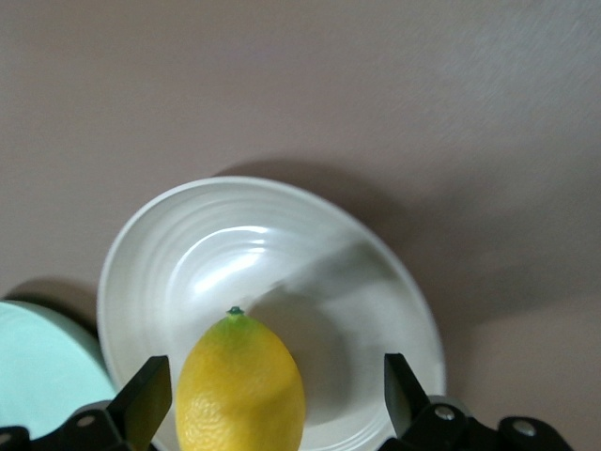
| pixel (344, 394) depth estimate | 19.5 centimetres |
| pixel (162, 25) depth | 19.3 centimetres |
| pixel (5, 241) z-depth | 27.1 centimetres |
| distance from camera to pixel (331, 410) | 20.0 centimetres |
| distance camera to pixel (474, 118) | 15.8 centimetres |
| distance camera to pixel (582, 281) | 15.8 centimetres |
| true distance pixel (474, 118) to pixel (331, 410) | 16.5 centimetres |
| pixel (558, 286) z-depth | 16.2 centimetres |
